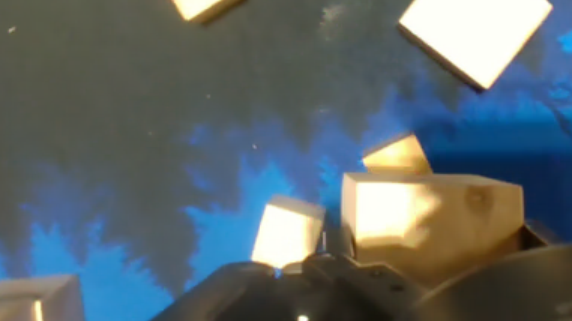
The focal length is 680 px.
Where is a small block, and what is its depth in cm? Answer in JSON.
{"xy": [400, 158], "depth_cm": 33.6}
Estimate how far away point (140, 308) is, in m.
0.377
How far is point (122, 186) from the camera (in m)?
0.375
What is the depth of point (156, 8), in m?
0.370
